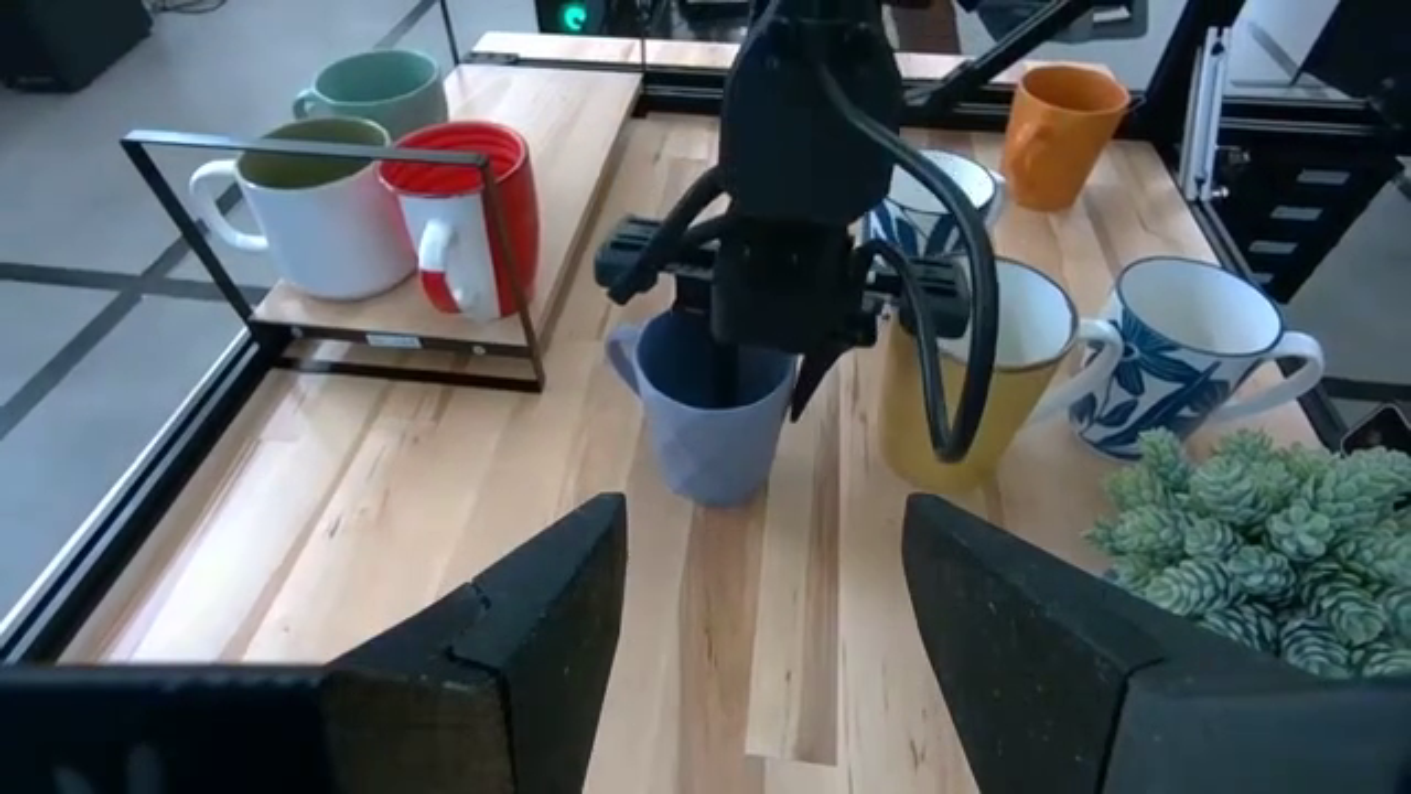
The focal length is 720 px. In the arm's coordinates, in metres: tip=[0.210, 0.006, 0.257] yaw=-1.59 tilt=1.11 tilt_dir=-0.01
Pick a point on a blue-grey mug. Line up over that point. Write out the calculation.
Blue-grey mug: pixel (711, 431)
Where the gripper would land: below the image
Error right in the image ≈ -0.014 m
Error up in the image ≈ 0.184 m
Image right, in the arm's axes = (cos(yaw), sin(yaw)) = (cos(-1.59), sin(-1.59)) = (-0.019, -1.000)
Image up, in the arm's axes = (-sin(yaw), cos(yaw)) = (1.000, -0.019)
Move = error right * image right + error up * image up = -0.014 * (-0.019, -1.000) + 0.184 * (1.000, -0.019) = (0.184, 0.011) m
Goal = tip + move = (0.210, 0.006) + (0.184, 0.011) = (0.394, 0.017) m
Distance to move = sqrt(0.184^2 + 0.011^2) = 0.184 m
Already lined up (within 0.02 m)? 0.184 >= 0.02, so no
